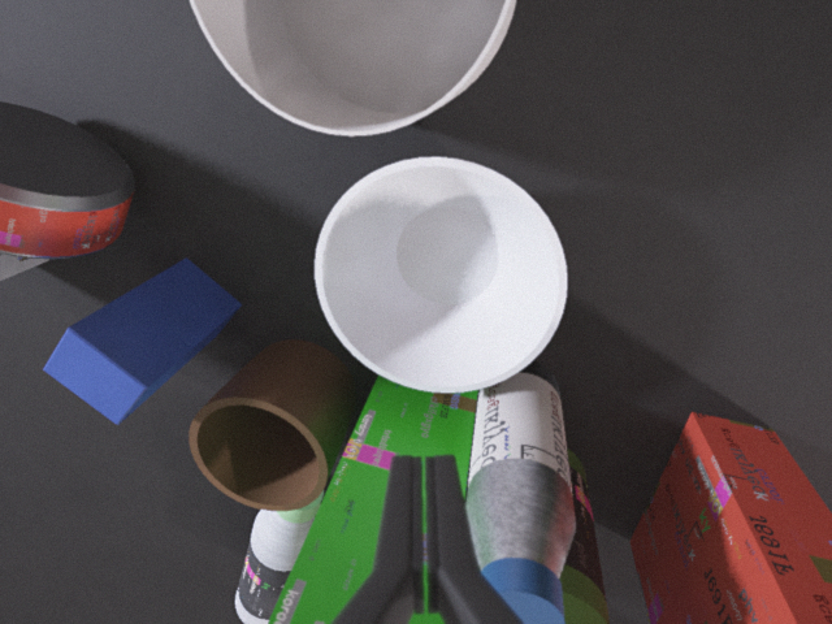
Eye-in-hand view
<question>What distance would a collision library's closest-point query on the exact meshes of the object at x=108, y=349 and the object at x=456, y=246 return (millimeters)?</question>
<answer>71</answer>
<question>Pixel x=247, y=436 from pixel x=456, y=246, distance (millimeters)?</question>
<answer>173</answer>
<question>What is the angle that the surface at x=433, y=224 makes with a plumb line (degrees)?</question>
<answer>90</answer>
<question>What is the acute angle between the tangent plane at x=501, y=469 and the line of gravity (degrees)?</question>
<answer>0</answer>
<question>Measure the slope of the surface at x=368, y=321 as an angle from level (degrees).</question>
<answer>57</answer>
